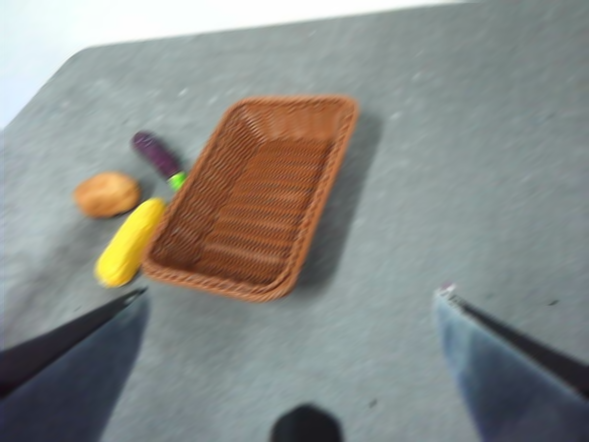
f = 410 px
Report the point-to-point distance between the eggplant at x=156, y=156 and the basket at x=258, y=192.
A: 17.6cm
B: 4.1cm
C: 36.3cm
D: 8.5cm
A
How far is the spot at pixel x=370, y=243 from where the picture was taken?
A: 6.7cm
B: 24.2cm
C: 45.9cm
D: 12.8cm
C
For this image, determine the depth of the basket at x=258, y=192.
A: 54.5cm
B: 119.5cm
A
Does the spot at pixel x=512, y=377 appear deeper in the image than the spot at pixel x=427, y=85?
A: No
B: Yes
A
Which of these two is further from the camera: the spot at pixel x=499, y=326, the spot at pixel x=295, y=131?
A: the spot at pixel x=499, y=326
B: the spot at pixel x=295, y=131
B
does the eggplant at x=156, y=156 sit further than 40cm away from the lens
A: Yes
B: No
A
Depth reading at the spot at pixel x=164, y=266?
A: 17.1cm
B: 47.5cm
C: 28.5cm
B
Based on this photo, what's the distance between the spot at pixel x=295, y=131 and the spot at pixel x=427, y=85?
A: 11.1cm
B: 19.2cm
B
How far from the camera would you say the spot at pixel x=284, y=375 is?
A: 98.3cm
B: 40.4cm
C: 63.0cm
B
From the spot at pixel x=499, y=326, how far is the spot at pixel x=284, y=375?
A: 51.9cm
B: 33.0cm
B
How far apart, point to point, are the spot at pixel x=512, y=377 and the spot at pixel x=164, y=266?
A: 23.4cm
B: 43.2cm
B
